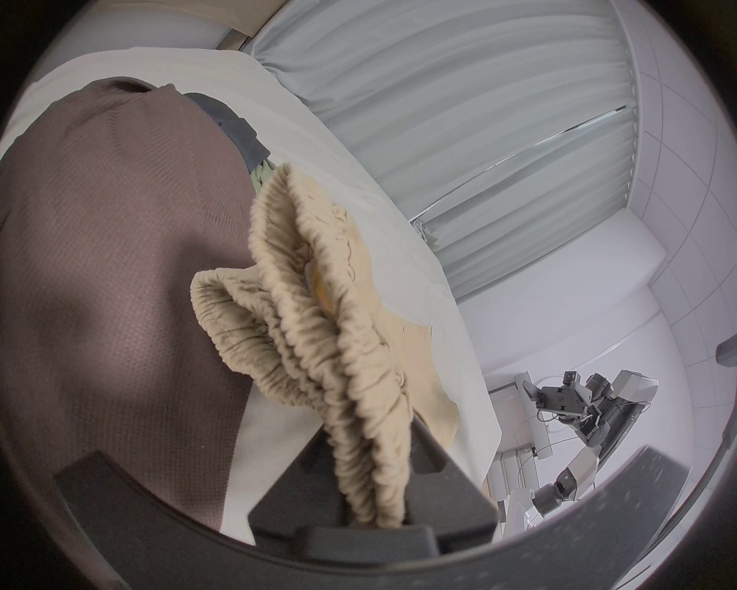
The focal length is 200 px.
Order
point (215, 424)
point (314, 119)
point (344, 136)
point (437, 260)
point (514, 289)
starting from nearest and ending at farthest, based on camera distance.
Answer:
1. point (215, 424)
2. point (314, 119)
3. point (344, 136)
4. point (437, 260)
5. point (514, 289)

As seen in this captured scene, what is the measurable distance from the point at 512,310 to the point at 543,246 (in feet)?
2.511

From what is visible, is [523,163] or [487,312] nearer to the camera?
[523,163]

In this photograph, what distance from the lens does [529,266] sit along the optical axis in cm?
186.2

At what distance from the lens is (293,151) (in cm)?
36.1

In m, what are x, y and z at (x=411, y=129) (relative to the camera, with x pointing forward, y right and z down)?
(0.879, 0.234, -0.905)

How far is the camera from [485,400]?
2.762ft

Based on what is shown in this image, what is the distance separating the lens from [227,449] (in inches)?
3.42

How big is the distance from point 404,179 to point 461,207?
0.508 meters

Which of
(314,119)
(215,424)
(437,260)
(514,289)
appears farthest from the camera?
(514,289)

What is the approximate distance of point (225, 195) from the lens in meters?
0.134

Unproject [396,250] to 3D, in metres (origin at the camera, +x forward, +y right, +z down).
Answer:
(0.648, 0.092, -0.148)

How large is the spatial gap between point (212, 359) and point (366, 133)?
1.216 metres

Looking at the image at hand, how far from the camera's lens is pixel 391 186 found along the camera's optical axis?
1182 millimetres

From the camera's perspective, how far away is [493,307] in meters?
2.035

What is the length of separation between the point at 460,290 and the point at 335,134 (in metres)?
1.889

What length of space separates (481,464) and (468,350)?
23.71 inches

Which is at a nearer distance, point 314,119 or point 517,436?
point 314,119

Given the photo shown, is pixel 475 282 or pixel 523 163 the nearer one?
pixel 523 163

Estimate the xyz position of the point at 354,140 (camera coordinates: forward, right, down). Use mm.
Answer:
(923, -74, -850)

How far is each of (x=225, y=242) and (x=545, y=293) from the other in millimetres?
2580

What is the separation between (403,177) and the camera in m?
1.129

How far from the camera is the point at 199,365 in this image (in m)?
0.086
